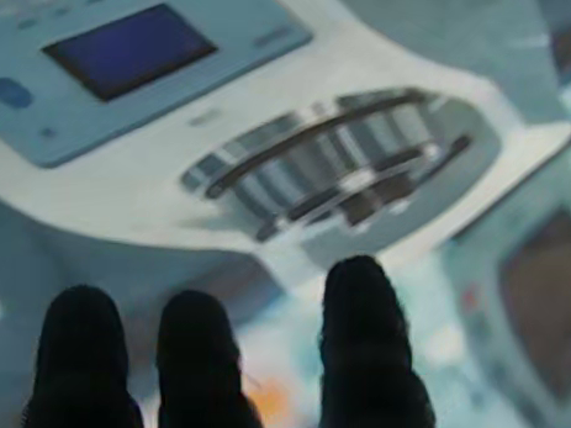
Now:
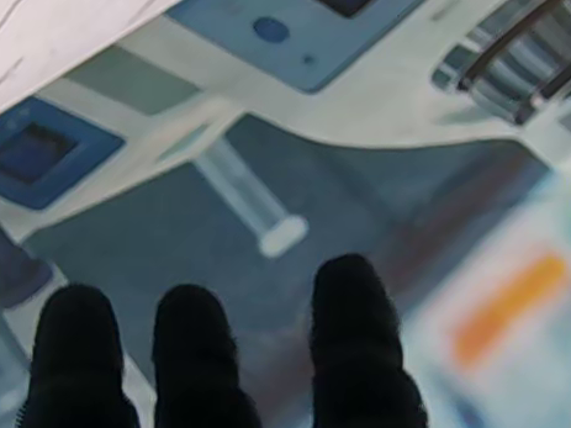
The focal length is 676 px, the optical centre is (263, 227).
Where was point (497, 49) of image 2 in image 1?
[251, 166]
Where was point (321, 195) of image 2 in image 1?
[25, 281]
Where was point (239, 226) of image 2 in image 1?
out of view
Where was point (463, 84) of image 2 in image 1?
[211, 192]
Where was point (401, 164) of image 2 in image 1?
[130, 262]
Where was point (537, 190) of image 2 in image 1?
[268, 312]
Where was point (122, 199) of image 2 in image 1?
out of view
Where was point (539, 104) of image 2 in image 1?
[282, 225]
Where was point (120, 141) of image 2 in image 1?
out of view
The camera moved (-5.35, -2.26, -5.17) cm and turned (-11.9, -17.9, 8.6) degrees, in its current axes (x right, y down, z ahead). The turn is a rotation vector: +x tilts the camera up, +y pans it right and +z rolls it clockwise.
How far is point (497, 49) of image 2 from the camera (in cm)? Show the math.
In image 1: (251, 166)
Lens distortion: small
With the camera's turn undone = (251, 166) rotated by (11.9, 17.9, -8.6) degrees = (451, -1)
Disparity in y = -1 − 49 = -50 px
Pixels from centre = -1 − 227 = -228 px
Depth = (focal length × move down − pixels from centre × move ahead) / disparity = (676 × (-2.26) − (-228) × (-5.17)) / (-50) = (-1527.76 − 1178.76) / (-50) = -2706.52 / (-50) = 54.1 cm
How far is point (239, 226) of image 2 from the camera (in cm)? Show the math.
In image 1: out of view, so can't triangulate
Depth by eye ≈ 49.6 cm
